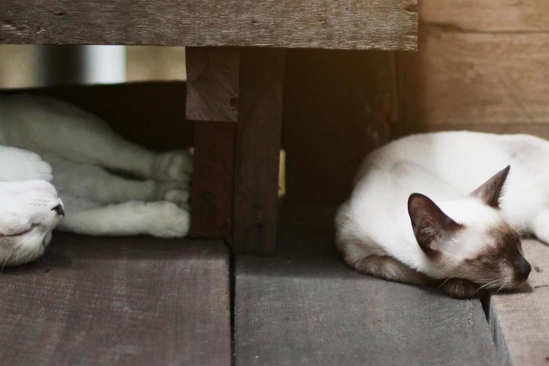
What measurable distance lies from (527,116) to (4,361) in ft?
6.53

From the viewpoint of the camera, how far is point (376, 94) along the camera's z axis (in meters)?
3.23

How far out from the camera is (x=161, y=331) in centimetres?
217

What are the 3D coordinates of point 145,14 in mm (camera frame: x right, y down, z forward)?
(-313, -411, 2331)

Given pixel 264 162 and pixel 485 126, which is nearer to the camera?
pixel 264 162

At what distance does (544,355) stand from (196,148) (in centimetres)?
116

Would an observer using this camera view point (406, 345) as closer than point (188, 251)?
Yes

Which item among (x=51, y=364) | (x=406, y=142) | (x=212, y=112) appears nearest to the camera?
(x=51, y=364)

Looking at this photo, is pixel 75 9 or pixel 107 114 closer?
pixel 75 9

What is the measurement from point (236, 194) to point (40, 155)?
68cm

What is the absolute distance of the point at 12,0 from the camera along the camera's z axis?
7.66 feet

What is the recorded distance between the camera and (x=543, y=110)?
3244 mm

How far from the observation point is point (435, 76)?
3.27 m

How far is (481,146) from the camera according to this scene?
2965mm

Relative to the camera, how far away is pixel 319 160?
332 centimetres

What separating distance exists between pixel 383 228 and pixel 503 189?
1.37ft

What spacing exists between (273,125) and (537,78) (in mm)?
1109

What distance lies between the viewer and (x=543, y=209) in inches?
110

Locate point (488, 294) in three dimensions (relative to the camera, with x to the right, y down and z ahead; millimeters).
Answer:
(549, 286, 2397)

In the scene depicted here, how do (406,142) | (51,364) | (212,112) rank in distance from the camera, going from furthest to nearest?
(406,142), (212,112), (51,364)

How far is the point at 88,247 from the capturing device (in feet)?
8.78

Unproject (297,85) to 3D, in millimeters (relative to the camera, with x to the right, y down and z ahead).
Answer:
(81, -337, 3260)

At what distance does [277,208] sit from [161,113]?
0.87m
